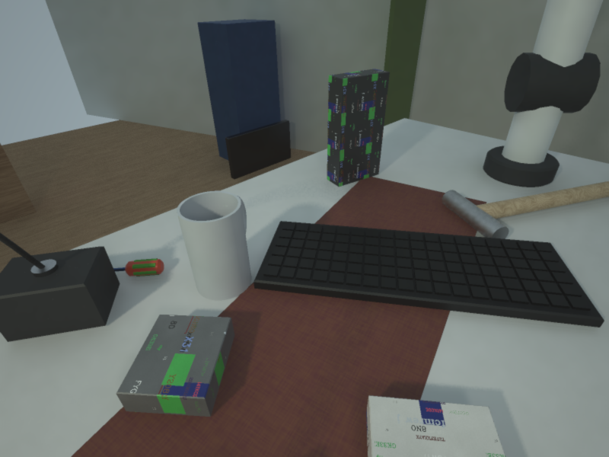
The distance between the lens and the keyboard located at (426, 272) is 39.5cm.
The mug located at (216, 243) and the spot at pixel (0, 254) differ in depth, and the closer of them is the mug located at (216, 243).
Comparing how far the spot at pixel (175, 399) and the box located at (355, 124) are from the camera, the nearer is the spot at pixel (175, 399).
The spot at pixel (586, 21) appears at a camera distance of 48.4cm.
